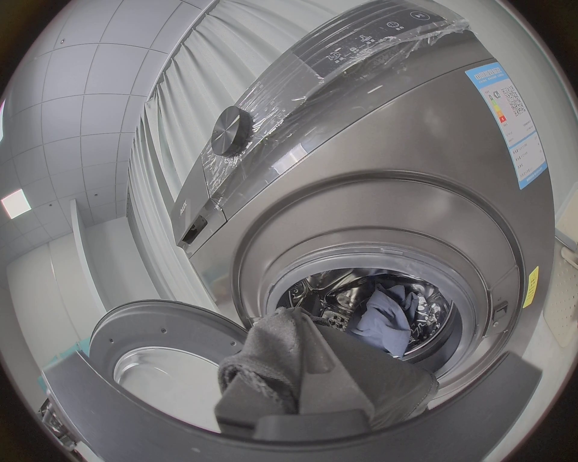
(1) Between point (174, 284) and point (340, 283), which is further from where the shot was taken?
Solution: point (174, 284)
(2) What depth does the camera see point (195, 154) at? I need it in millimetres. Roughly is fine.
Solution: 939
(3) How far is point (173, 172) from where the picture was taken? I need it in millimetres. Roughly is fine.
Solution: 1091
